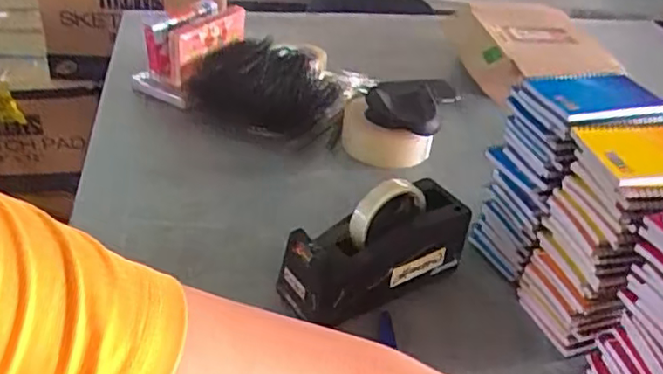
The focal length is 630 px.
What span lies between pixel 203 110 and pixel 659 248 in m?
0.758

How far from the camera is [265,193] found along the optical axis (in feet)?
2.911

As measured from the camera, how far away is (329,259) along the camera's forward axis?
2.185ft

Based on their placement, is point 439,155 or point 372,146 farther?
point 439,155

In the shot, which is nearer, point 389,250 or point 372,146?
point 389,250

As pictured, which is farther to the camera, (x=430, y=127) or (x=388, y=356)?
(x=430, y=127)

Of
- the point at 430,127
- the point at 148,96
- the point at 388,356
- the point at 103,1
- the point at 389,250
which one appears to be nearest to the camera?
the point at 388,356

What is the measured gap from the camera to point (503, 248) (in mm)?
761

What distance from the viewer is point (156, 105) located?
3.612 ft

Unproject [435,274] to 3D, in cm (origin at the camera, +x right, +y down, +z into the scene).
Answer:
(12.0, 10.1, 73.1)

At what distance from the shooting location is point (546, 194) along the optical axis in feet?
2.203

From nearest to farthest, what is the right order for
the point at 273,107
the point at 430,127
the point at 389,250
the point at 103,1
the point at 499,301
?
the point at 389,250, the point at 499,301, the point at 430,127, the point at 273,107, the point at 103,1

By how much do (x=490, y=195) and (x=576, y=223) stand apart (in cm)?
15.9

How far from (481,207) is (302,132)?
357mm

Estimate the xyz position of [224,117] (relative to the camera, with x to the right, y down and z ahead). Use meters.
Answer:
(-0.176, -0.114, 1.045)

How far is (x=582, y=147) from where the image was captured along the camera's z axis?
61.1 centimetres

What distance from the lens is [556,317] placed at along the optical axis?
673 millimetres

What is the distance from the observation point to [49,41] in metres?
2.102

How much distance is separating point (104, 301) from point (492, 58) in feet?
3.651

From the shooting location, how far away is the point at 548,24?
4.760 feet

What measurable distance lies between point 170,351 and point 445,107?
98.7 cm

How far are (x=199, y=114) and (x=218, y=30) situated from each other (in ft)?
0.548

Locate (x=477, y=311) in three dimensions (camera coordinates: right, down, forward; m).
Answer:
(0.181, 0.154, 0.783)
